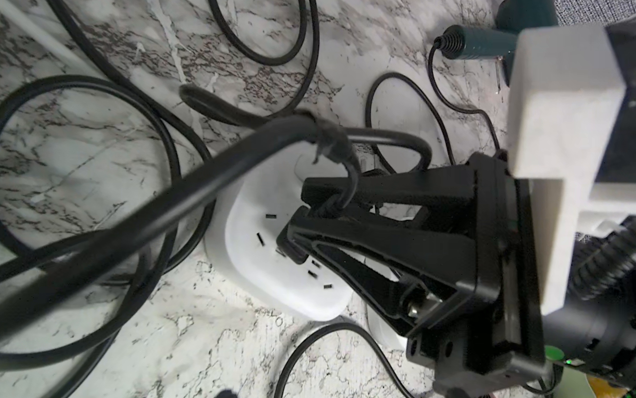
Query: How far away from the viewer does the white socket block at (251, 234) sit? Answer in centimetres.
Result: About 18.4 centimeters from the camera.
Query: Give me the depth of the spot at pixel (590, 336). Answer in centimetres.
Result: Maybe 13.8 centimeters.
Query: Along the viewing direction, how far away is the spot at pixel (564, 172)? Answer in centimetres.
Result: It's about 9.1 centimeters away.
